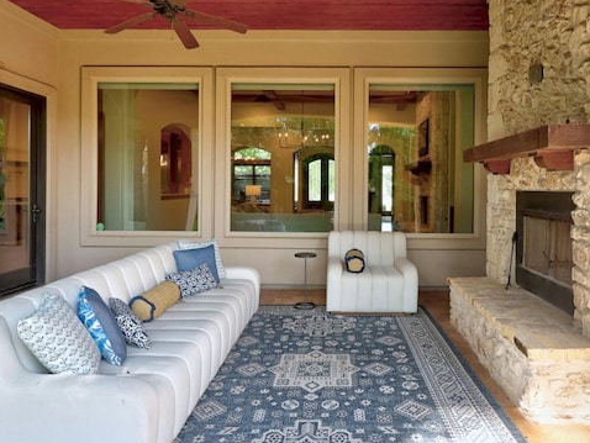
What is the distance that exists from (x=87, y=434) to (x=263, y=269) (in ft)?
14.5

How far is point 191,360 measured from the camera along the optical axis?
8.45ft

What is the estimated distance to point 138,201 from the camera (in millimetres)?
6518

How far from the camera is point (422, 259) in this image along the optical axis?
6181 mm

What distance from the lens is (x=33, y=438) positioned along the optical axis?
1.91 metres

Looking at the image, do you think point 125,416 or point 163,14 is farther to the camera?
point 163,14

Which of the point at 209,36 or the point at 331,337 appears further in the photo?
the point at 209,36

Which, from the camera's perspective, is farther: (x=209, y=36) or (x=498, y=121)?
(x=209, y=36)

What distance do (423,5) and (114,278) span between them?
14.0ft

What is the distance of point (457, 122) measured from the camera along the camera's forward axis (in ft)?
20.3

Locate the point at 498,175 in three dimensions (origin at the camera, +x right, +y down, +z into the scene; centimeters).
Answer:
(188, -42, 439)

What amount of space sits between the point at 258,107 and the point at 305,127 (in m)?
0.67

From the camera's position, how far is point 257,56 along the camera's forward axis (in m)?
6.23

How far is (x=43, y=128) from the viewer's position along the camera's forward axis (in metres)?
6.06

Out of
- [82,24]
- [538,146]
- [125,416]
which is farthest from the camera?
[82,24]

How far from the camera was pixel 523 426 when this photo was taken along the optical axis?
2.56m

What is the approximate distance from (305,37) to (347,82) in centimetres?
78

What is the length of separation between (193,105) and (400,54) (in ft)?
9.12

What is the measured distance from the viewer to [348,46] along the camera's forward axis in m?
6.15

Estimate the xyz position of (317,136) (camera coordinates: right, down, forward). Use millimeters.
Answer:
(303, -1119, 6304)

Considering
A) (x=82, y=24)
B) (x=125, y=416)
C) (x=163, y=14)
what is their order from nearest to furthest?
(x=125, y=416) < (x=163, y=14) < (x=82, y=24)

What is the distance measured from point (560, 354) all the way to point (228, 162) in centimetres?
466

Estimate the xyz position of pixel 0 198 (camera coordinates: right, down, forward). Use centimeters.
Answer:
(-327, -26, 539)
